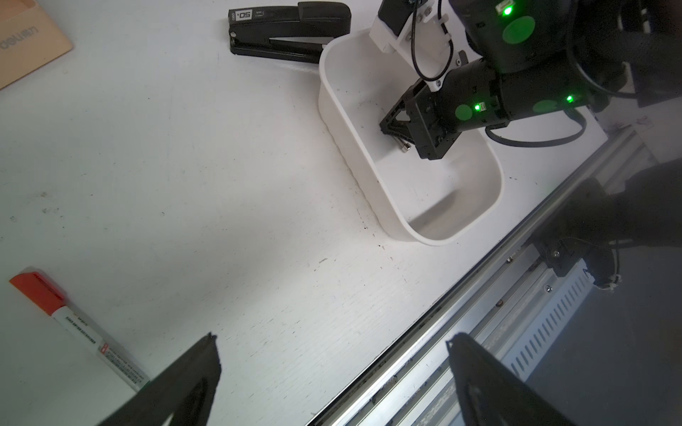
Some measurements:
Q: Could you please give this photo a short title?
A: Robot arm at a tabletop bin
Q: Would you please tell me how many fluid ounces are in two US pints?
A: Two US pints equal 32 US fluid ounces.
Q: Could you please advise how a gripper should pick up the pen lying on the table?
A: Close the jaws gently across the middle of its barrel, keeping the cap on.
Q: does the camera sit more than 20 centimeters from the spot at column 344, row 25
A: yep
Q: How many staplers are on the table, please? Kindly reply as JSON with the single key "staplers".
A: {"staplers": 1}
Q: In three-dimensional space, how far apart are the spot at column 67, row 181 and the storage box at column 406, row 229?
A: approximately 33.1 centimeters
